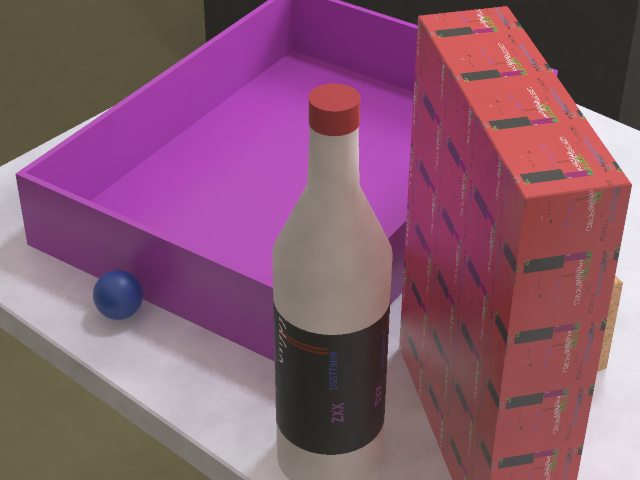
Does the ball at (117, 294) sit beyond the 40 centimeters mark from the camera?
yes
What depth does the camera see the bottle at (331, 308) at? Reply in plain English.
Looks like 82 centimeters.
How far off is pixel (316, 345) from whoever took this picture? Reply in plain English.
Pixel (316, 345) sits about 84 centimeters away.
Which of pixel (346, 448) and the box at (505, 251) is at the greater distance from the camera? Reply in plain English.
Pixel (346, 448), I'd say.
Find the difference in distance from the camera, pixel (148, 267) versus pixel (294, 266). Reply in plain English.
24 centimeters more distance.
Give me the depth of pixel (454, 367). Reply in plain English.
It's 89 centimeters away.
Pixel (455, 476) and pixel (413, 40): which is further from the camera? Reply in plain English.
The farther one is pixel (413, 40).
Judging from the image, how far is the box at (505, 251) from pixel (455, 476)? Reply in plain English.
I get 24 centimeters.
